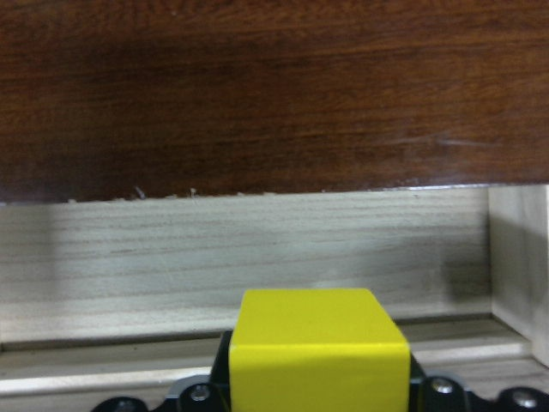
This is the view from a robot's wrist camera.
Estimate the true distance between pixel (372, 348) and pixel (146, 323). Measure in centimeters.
They're about 17.2 centimeters apart.
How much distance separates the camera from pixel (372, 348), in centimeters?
Estimated at 11.0 centimeters.
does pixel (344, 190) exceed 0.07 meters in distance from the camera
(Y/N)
Y
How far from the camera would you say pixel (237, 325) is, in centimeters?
12.1 centimeters.
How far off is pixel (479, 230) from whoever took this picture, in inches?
Close to 9.8 inches.
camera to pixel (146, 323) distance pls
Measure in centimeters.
Pixel (146, 323) sits about 24.2 centimeters away.
